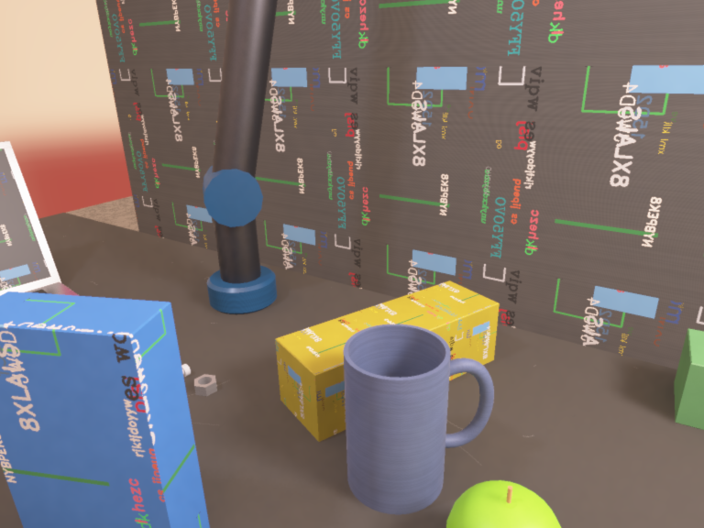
What distance is the spot at pixel (27, 196) from the camera at?
=> ~68.9 cm
Which is the far one, the nut at (205, 385) or the mug at (403, 414)?
=> The nut
How much larger is the depth of the spot at pixel (93, 289) than that of the spot at pixel (494, 424)?
=> ~27.8 cm
depth from camera for the spot at pixel (89, 303)
=> ~27.3 cm
Would you say the spot at pixel (122, 300) lies more than 60 cm from where the camera is? True or false?
=> False
